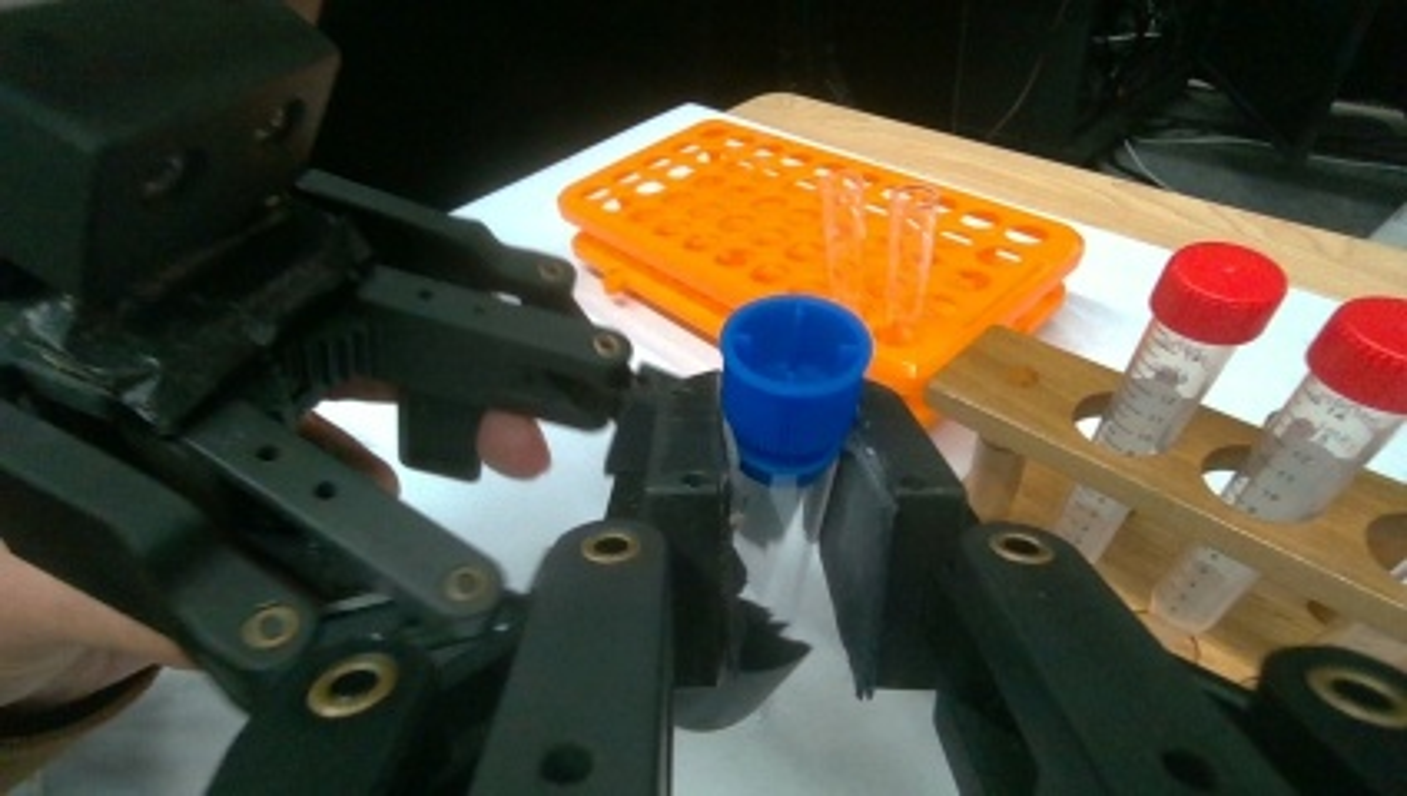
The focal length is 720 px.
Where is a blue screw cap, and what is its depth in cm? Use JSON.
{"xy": [794, 339], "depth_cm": 6.9}
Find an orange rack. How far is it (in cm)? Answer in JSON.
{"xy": [695, 217], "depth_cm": 36.4}
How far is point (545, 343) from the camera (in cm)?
13.8
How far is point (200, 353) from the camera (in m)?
0.107
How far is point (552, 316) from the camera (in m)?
0.143
